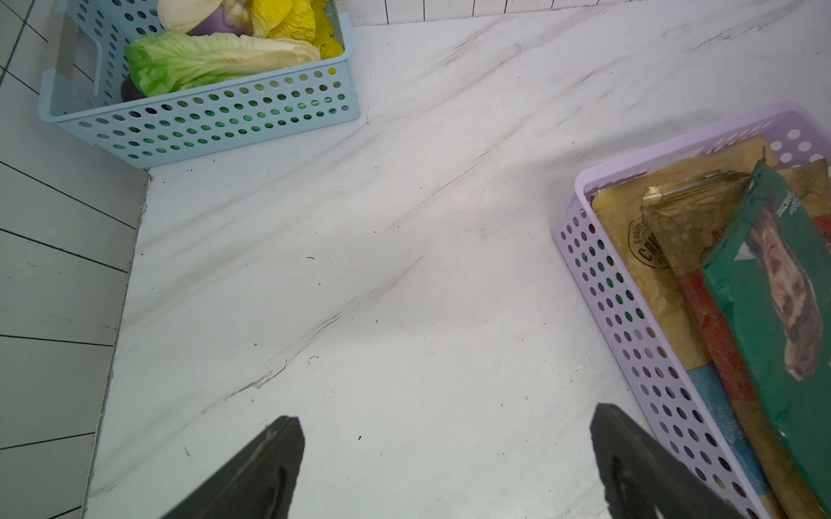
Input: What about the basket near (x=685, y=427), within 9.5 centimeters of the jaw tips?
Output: no
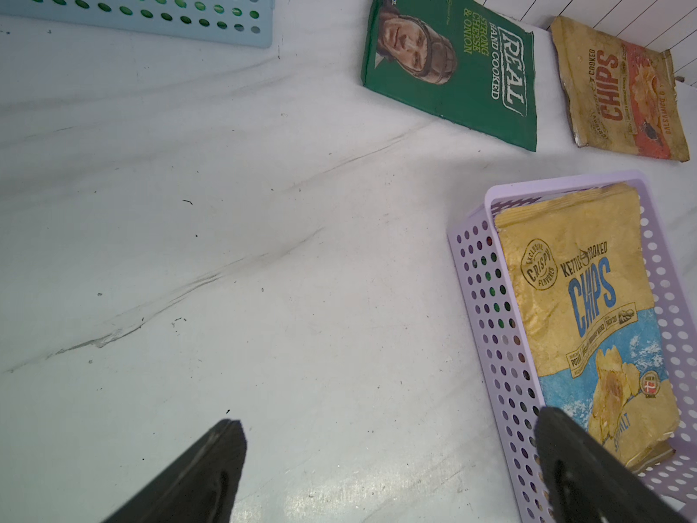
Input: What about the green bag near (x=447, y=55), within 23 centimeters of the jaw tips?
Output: no
